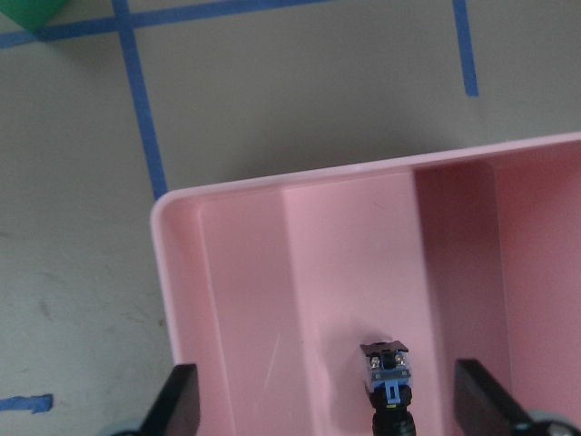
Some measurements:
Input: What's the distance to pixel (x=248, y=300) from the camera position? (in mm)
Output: 296 mm
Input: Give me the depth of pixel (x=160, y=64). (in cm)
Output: 28.0 cm
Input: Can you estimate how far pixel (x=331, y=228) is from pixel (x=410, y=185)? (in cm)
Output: 6.5 cm
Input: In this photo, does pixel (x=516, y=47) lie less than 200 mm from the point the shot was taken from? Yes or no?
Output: no
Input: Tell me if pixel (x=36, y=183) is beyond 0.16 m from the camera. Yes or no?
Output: yes
